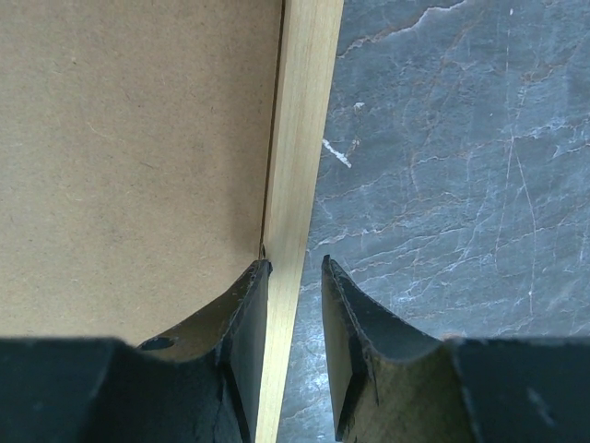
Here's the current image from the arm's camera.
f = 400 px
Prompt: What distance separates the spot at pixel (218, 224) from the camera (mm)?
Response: 147

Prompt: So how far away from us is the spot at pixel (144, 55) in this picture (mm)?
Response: 113

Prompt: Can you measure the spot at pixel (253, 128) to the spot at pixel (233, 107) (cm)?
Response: 1.0

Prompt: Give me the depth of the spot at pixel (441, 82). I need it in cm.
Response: 14.9

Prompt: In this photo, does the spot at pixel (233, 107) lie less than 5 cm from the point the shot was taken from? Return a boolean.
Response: False

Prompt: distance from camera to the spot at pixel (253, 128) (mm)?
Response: 132

